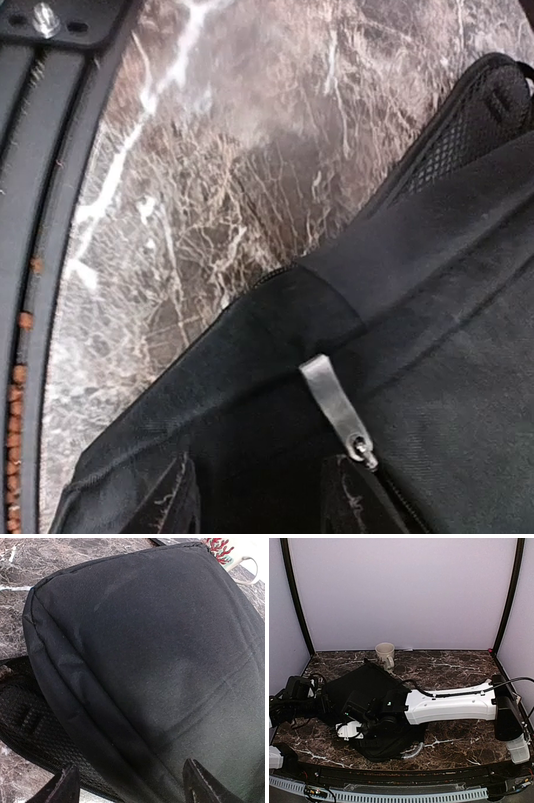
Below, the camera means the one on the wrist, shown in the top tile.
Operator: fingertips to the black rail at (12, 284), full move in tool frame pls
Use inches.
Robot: 4.5 left, 0.5 up and 3.2 forward
